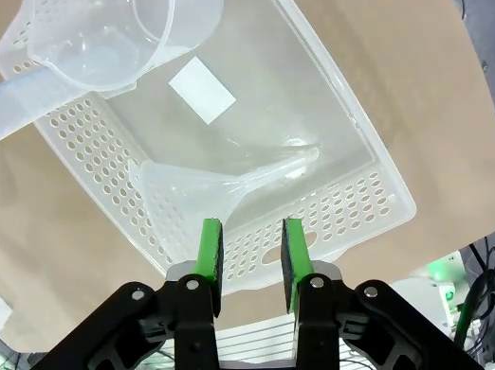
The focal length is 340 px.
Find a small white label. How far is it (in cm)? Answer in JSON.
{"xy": [201, 92], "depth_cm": 29.0}
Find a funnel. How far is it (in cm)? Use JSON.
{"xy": [208, 185], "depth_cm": 32.0}
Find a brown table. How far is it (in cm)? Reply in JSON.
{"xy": [430, 58], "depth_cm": 24.0}
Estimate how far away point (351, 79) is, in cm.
26.2
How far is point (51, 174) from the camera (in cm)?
36.6
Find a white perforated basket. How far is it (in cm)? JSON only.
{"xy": [345, 196], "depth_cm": 27.7}
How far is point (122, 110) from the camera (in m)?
0.313
